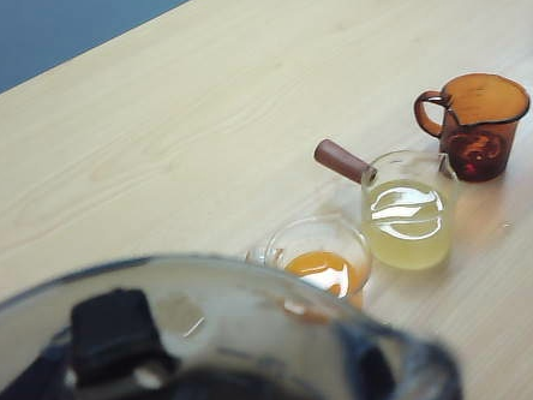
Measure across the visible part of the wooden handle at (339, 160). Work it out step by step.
True size ≈ 4.7 cm
Edge pixels: (316, 147), (372, 178)
Size in the image = √((372 - 316)² + (178 - 147)²) = 64 px
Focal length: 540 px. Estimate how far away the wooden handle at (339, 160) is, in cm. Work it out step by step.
Depth = focal length × true size / size in the image = 540 × 4.7 / 64 = 39.7 cm
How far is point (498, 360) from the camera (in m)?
0.311
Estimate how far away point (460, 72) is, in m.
0.510
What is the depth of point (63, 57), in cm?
172.5
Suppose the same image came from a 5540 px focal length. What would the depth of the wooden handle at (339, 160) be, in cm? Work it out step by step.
Depth = focal length × true size / size in the image = 5540 × 4.7 / 64 = 406.8 cm
